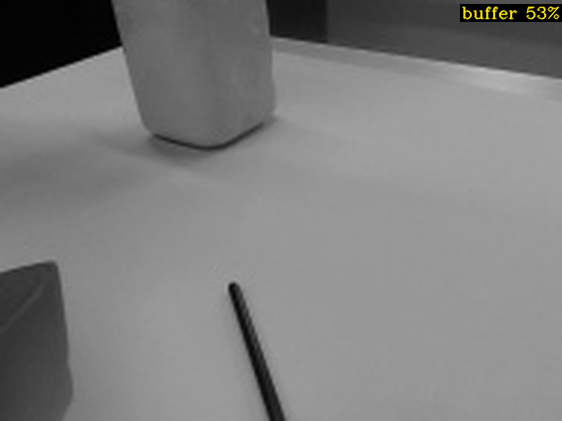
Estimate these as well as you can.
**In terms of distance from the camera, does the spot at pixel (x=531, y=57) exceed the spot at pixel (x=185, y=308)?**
yes

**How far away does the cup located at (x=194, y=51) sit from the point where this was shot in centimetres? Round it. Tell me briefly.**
Roughly 41 cm from the viewpoint.

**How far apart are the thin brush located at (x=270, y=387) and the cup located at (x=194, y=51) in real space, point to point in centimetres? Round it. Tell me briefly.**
They're about 24 cm apart.

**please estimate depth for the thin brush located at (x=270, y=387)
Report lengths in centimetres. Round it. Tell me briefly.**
24 cm.

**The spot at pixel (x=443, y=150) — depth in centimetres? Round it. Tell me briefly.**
41 cm from the camera.

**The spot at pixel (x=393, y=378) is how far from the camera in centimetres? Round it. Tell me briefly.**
The depth is 24 cm.

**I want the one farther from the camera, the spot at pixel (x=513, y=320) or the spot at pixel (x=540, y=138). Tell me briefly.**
The spot at pixel (x=540, y=138) is deeper.

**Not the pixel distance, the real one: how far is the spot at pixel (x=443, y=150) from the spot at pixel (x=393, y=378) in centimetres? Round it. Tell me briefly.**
About 21 cm, straight-line.

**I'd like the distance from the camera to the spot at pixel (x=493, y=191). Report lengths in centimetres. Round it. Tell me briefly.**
It's about 36 cm away.

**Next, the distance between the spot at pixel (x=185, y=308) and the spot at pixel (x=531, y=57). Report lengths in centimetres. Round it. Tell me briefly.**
Best guess: 143 cm.

